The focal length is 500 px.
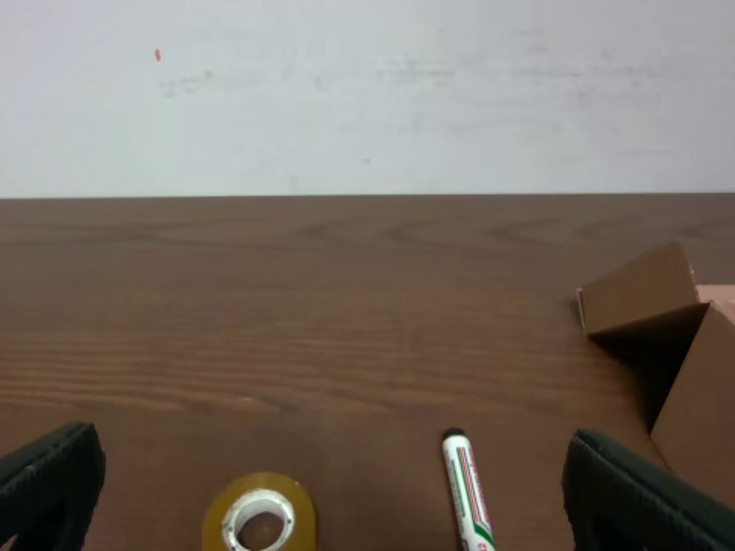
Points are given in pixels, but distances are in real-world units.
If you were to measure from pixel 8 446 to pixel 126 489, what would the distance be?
8.9 cm

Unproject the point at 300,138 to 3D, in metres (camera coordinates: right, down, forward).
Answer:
(-0.076, -0.154, 0.556)

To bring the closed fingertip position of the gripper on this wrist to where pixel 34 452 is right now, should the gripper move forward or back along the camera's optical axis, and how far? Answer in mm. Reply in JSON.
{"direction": "back", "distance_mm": 21}

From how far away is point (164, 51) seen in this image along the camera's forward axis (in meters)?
0.501

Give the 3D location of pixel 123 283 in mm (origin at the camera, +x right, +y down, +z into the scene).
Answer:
(-225, 8, 440)

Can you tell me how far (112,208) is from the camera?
57.4 cm

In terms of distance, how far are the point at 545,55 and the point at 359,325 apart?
0.345 meters

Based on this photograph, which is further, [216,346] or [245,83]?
[245,83]

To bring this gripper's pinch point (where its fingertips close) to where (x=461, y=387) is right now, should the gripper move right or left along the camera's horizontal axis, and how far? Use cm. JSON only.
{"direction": "right", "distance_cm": 7.1}

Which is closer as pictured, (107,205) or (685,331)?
(685,331)

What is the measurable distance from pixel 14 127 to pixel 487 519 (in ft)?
2.042

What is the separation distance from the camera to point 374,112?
0.543 meters

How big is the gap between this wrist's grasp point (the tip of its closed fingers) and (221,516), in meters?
0.177

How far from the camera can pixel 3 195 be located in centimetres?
58.6

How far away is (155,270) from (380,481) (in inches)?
11.98

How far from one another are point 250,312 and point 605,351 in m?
0.275

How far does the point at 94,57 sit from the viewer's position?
50.1 centimetres

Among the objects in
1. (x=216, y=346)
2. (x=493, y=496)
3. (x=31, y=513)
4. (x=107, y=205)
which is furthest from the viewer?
(x=107, y=205)

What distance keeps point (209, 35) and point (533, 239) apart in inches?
15.43

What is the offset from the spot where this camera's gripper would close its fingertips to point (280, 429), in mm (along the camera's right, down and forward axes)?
(-46, 62, 211)

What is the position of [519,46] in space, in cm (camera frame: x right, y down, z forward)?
(15.3, -23.1, 51.3)

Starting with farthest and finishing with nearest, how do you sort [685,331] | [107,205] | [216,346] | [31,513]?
[107,205]
[216,346]
[685,331]
[31,513]

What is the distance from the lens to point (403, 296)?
432 mm

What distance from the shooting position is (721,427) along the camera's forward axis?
0.819 feet

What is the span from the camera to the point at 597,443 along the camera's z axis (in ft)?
0.291

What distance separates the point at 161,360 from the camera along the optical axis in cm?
35.6

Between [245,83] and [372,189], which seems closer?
[245,83]
